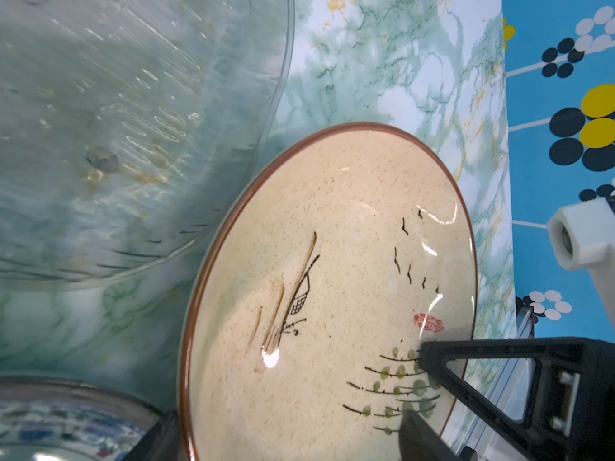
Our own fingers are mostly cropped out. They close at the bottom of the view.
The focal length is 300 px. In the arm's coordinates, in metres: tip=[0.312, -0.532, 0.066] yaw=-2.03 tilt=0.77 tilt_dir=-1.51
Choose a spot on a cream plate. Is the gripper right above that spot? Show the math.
Cream plate: pixel (338, 275)
Going straight down, the gripper lands at: (230, 380)
Gap right in the picture ~ 0.065 m
Gap up in the picture ~ 0.032 m
Picture right, in the arm's axes = (cos(yaw), sin(yaw)) = (cos(-2.03), sin(-2.03)) = (-0.443, -0.896)
Picture up, in the arm's axes = (-sin(yaw), cos(yaw)) = (0.896, -0.443)
Move = gap right * picture right + gap up * picture up = 0.065 * (-0.443, -0.896) + 0.032 * (0.896, -0.443) = (0.000, -0.072) m
New position = tip + move = (0.312, -0.532) + (0.000, -0.072) = (0.312, -0.604) m
Length of the move = sqrt(0.000**2 + (-0.072)**2) = 0.072 m
Lined up (within 0.02 m)? 0.072 >= 0.02, so no
